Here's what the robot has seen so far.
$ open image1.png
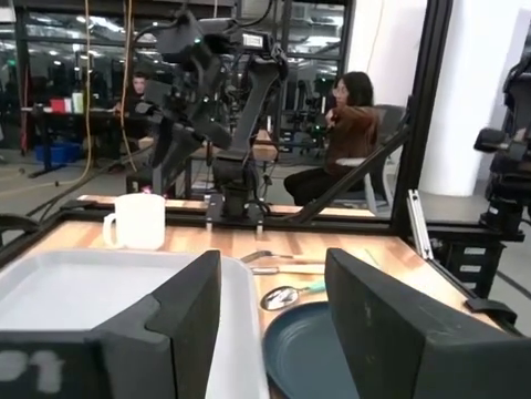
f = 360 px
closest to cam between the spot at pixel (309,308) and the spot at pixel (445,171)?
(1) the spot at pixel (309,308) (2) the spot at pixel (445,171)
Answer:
1
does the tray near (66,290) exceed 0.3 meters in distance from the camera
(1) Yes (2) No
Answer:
1
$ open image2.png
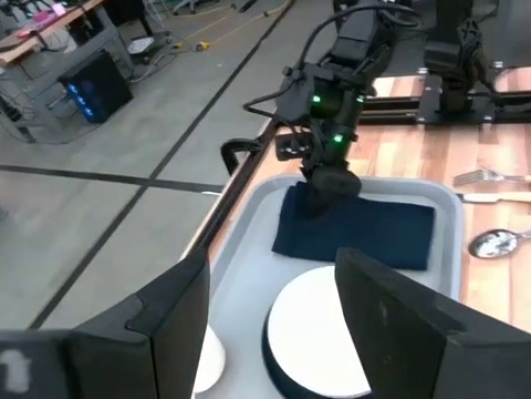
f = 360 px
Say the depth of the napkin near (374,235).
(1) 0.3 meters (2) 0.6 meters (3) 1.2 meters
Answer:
2
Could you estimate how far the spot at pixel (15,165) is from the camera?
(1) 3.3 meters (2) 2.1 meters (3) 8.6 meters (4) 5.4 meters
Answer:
1
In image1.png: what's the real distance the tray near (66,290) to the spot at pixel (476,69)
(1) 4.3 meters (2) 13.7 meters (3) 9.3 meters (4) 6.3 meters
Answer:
1
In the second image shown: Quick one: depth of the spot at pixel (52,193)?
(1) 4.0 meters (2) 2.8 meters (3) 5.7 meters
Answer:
2
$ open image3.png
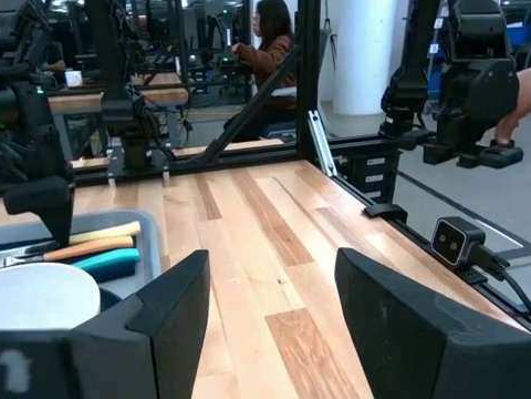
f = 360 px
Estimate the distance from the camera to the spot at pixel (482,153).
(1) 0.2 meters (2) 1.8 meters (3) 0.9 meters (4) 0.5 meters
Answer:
4
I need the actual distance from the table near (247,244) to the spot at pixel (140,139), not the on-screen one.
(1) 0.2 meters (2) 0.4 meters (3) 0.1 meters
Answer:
2
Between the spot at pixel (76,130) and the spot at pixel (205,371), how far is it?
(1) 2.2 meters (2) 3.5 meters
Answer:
1
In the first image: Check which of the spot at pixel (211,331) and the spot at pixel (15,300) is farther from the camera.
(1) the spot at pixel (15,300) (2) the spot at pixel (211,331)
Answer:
1
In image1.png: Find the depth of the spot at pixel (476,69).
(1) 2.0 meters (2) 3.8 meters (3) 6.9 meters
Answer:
2
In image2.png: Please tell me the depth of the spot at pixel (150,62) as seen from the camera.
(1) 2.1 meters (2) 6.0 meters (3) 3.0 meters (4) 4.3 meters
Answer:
4
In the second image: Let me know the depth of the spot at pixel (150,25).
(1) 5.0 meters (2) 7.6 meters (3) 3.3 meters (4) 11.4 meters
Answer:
1
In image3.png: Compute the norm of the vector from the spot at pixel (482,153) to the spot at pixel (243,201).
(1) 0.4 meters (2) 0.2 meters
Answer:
1
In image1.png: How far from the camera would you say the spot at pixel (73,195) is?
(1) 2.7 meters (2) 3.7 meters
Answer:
2
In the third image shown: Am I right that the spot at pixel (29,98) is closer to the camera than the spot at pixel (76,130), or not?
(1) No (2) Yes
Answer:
2
